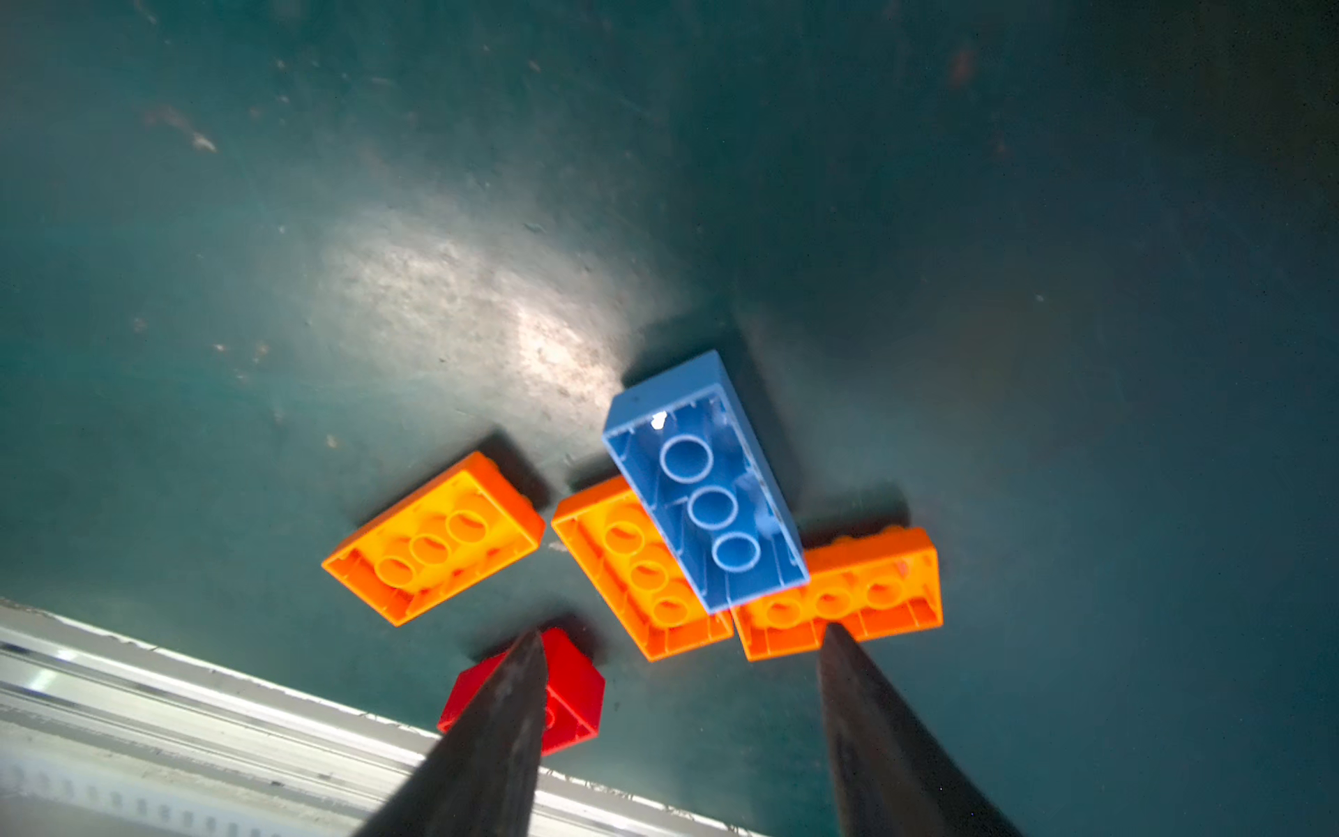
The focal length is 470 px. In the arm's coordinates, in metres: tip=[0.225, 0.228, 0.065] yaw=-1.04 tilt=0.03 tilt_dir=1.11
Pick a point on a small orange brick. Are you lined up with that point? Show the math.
Small orange brick: pixel (872, 588)
Where the gripper would land: (672, 542)
Offset right in the picture ≈ 0.067 m
Offset up in the picture ≈ -0.031 m
Picture right, in the arm's axes = (cos(yaw), sin(yaw)) = (cos(-1.04), sin(-1.04)) = (0.506, -0.862)
Picture up, in the arm's axes = (-sin(yaw), cos(yaw)) = (0.862, 0.506)
Move = offset right × picture right + offset up × picture up = 0.067 × (0.506, -0.862) + (-0.031) × (0.862, 0.506) = (0.007, -0.073) m
Goal = tip + move = (0.225, 0.228) + (0.007, -0.073) = (0.232, 0.155) m
Distance to move = √(0.007² + (-0.073)²) = 0.073 m
Lined up (within 0.02 m)? 0.073 ≥ 0.02, so no
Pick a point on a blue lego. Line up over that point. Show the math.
Blue lego: pixel (681, 443)
Where the gripper would land: (672, 542)
Offset right in the picture ≈ 0.003 m
Offset up in the picture ≈ 0.024 m
Picture right, in the arm's axes = (cos(yaw), sin(yaw)) = (cos(-1.04), sin(-1.04)) = (0.506, -0.862)
Picture up, in the arm's axes = (-sin(yaw), cos(yaw)) = (0.862, 0.506)
Move = offset right × picture right + offset up × picture up = 0.003 × (0.506, -0.862) + 0.024 × (0.862, 0.506) = (0.022, 0.010) m
Goal = tip + move = (0.225, 0.228) + (0.022, 0.010) = (0.247, 0.238) m
Distance to move = √(0.022² + 0.010²) = 0.024 m
Already lined up (within 0.02 m)? 0.024 ≥ 0.02, so no
